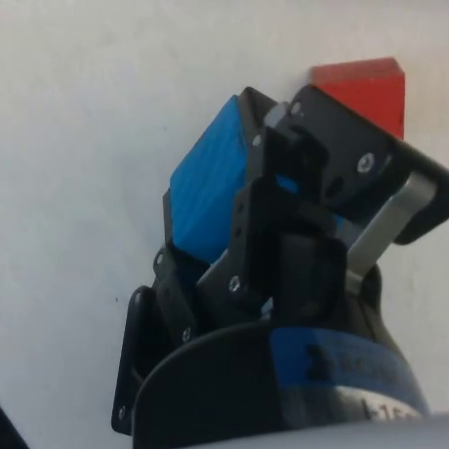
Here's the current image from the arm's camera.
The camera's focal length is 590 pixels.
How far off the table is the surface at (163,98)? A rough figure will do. Relative to the table, the height of the surface at (163,98) is 0 inches.
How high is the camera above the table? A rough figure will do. The camera is 16 inches above the table.
